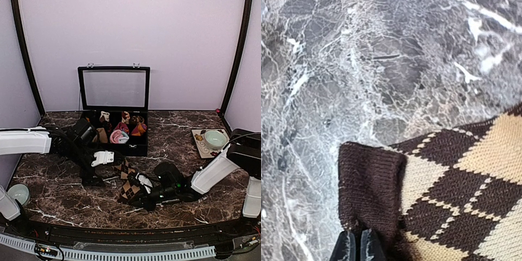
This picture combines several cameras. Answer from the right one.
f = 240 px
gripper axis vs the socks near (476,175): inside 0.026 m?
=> no
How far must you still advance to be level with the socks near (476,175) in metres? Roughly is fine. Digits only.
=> 0.01
